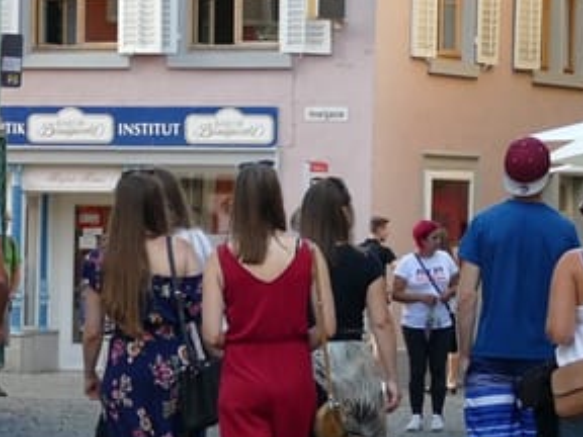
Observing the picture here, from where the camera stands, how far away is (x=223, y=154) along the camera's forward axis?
38515mm

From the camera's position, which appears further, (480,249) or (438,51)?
(438,51)

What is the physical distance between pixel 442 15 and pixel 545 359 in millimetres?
27699

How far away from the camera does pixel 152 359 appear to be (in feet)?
38.3

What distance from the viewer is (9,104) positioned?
129ft

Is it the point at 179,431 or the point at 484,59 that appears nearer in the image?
the point at 179,431

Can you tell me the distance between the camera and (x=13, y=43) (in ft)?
97.7

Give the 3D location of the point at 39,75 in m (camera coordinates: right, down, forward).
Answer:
(-3.31, -1.87, 39.31)

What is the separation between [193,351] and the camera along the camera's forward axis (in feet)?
38.3

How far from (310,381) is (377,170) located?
26.7 metres

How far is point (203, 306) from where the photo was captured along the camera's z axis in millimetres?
11323

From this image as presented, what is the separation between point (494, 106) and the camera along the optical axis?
4082 centimetres

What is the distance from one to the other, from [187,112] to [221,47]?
100 cm

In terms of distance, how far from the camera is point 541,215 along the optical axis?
41.1 ft

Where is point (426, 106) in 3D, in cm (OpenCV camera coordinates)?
(176, -147, 3922)

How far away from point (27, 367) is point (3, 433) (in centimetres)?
1438

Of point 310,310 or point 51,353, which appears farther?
point 51,353

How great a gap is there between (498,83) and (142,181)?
96.9 ft

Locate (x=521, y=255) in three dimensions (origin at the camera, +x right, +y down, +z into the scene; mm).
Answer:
(954, 156, 12431)

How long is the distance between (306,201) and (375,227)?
1472cm

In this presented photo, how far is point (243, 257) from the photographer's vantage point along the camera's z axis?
36.6 ft
